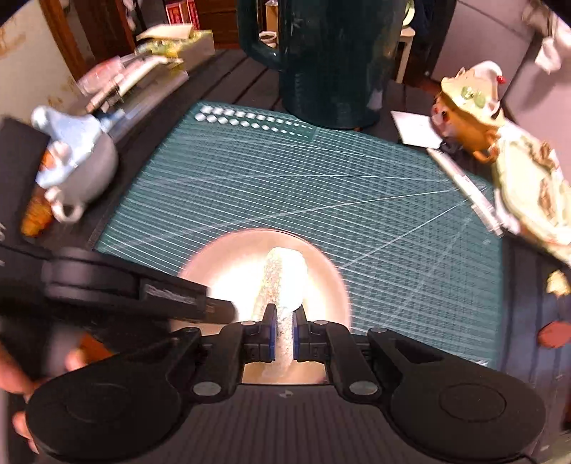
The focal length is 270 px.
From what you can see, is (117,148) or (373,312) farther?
(117,148)

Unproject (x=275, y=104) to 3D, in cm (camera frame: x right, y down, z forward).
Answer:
(-1.5, -20.6, 33.9)

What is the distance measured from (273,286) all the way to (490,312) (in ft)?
0.790

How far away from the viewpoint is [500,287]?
0.733 feet

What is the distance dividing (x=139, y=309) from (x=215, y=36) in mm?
2068

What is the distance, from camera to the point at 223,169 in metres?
0.285

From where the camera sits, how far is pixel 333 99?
276 mm

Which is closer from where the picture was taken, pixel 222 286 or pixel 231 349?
pixel 231 349

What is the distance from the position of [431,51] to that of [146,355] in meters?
1.729

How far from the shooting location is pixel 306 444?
3.9cm

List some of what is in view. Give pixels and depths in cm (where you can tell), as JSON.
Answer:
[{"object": "sponge", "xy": [286, 282], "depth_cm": 12.7}, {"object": "cream dish", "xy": [528, 200]}, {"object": "bowl", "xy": [236, 264], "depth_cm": 18.4}, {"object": "tall dark green jug", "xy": [321, 61], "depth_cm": 23.9}]

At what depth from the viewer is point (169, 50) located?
334 mm

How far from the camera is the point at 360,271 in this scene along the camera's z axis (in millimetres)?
235

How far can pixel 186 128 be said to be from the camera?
1.038 ft

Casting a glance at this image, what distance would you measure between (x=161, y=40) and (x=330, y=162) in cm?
41.3

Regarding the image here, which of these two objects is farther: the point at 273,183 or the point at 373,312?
the point at 273,183

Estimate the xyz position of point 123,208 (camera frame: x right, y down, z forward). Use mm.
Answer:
(-191, -47, 267)

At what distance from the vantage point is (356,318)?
21.8 centimetres
